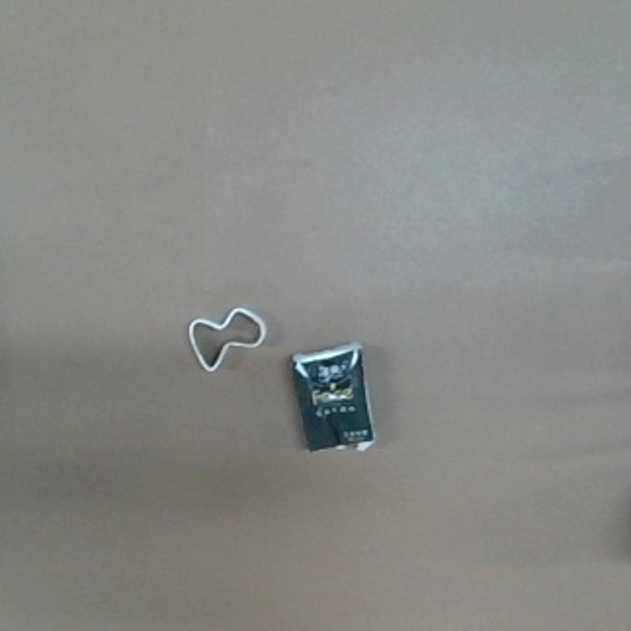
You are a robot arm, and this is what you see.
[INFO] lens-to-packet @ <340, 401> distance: 56.3 cm
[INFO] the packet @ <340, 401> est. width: 5.1 cm
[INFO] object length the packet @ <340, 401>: 7.5 cm
